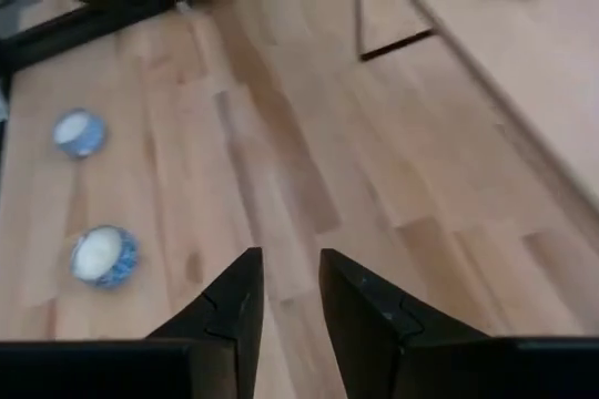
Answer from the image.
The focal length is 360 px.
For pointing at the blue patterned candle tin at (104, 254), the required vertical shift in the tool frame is down.
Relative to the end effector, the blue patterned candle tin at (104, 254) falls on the left.
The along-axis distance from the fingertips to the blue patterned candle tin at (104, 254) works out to 22 centimetres.
